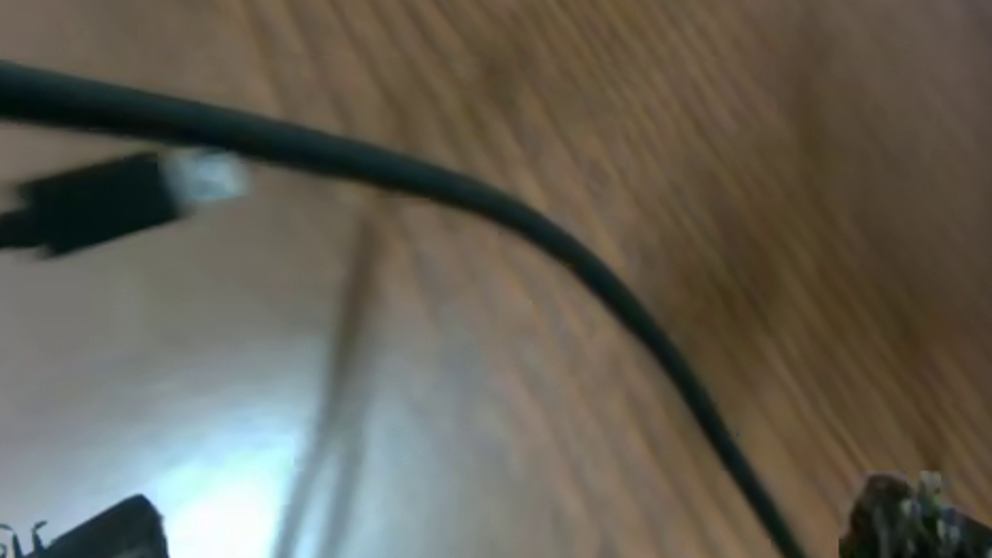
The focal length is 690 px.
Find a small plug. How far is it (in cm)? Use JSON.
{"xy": [116, 197], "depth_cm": 24.2}
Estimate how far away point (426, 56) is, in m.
0.231
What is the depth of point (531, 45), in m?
0.227
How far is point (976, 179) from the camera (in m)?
0.212
